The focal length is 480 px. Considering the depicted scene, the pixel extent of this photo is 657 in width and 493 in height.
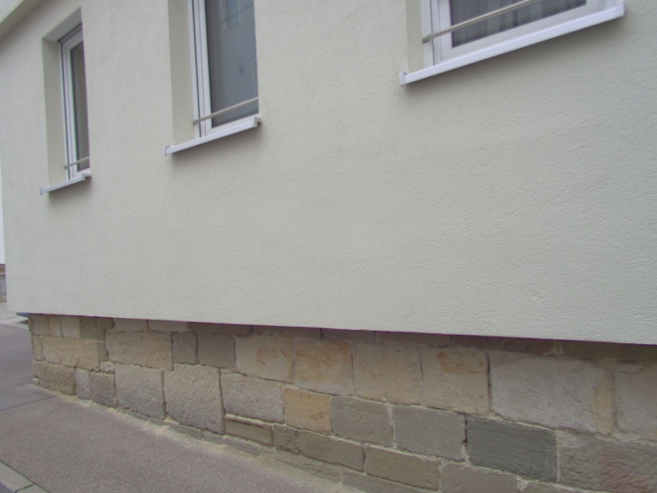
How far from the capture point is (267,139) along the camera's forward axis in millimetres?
2777

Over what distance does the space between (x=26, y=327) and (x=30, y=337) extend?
4.94 ft

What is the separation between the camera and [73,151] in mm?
4555

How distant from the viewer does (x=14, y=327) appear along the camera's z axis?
9.71 metres

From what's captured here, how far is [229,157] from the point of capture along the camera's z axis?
295 centimetres

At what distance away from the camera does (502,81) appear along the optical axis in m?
2.07

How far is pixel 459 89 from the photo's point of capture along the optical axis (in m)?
2.17

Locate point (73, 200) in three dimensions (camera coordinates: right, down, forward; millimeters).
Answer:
(-2301, -404, 4120)

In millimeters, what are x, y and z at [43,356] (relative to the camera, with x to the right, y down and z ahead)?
(-10035, 3737, 15919)

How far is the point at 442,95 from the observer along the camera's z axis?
2207mm

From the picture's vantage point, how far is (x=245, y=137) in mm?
2890

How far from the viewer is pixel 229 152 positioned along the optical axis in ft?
9.73

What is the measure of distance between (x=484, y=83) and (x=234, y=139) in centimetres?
151

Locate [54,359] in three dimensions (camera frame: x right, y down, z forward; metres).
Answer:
(-9.76, 3.90, 16.09)
